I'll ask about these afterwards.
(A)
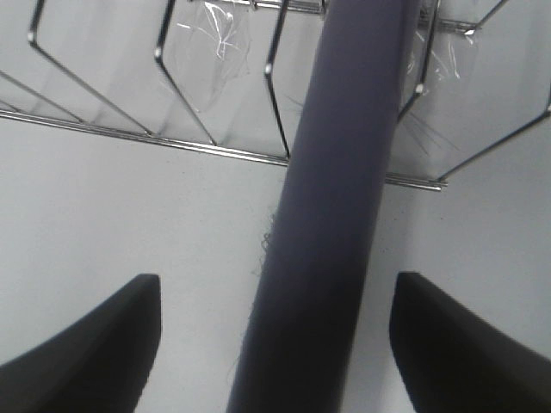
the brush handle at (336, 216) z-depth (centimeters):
12
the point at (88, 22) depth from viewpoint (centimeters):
25
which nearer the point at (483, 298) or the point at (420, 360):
point at (420, 360)
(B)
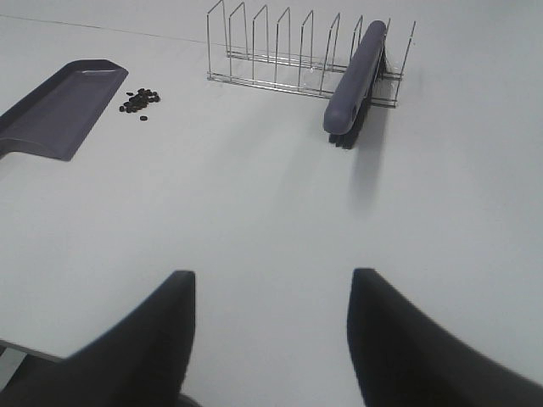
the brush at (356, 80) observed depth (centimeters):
46
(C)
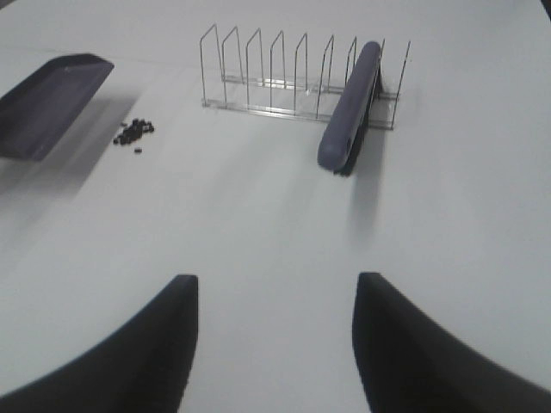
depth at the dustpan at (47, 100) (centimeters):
61
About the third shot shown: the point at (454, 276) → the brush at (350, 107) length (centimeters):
21
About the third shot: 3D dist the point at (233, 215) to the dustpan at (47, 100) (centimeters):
33
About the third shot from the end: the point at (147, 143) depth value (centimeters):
24
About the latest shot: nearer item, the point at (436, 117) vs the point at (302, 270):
point at (302, 270)
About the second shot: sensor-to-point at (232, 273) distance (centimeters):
42
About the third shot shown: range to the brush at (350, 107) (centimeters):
46
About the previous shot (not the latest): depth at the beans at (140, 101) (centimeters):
63
